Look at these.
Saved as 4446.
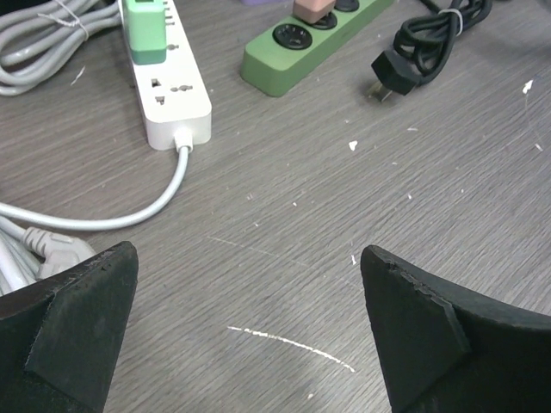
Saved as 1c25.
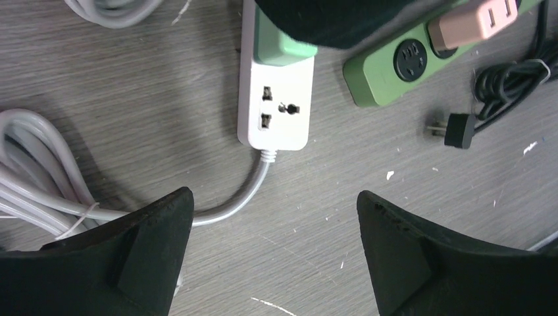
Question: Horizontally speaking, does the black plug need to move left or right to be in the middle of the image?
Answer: left

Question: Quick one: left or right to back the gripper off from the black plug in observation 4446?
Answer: left

